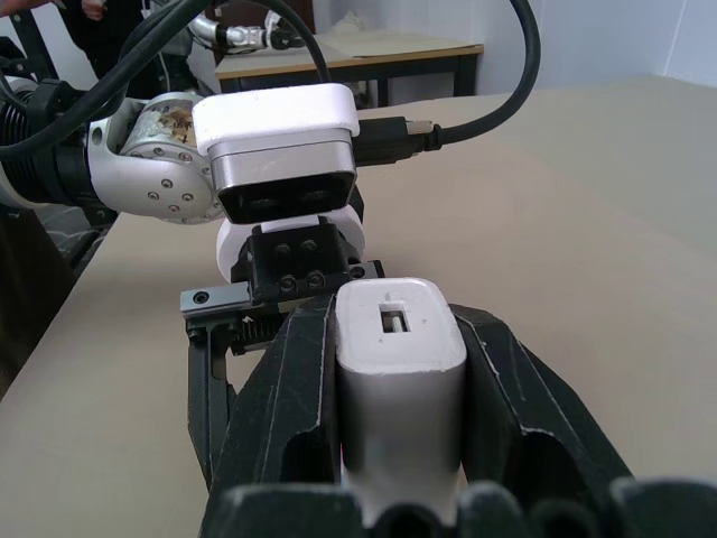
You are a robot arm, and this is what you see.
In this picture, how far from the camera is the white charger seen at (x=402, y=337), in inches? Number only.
3
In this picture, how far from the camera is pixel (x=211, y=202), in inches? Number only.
9
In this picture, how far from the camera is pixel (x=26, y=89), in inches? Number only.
9
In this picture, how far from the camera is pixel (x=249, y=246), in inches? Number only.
7
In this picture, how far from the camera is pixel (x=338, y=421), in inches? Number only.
3
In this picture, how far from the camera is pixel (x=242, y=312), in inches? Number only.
6
